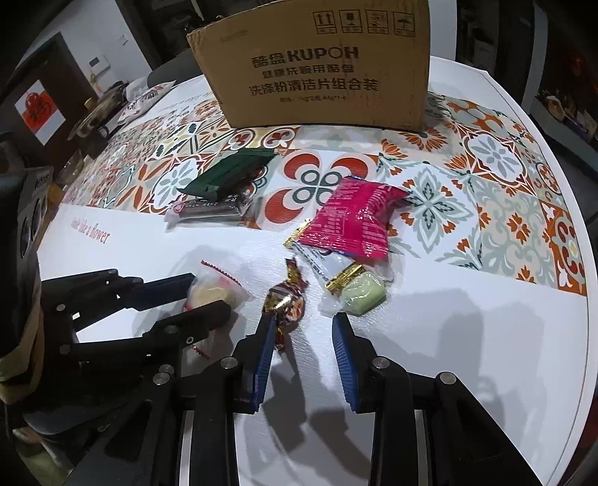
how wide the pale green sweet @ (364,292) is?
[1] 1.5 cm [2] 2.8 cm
2
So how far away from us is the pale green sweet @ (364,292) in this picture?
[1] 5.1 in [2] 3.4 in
1
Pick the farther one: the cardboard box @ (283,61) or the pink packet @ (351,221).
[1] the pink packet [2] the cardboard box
2
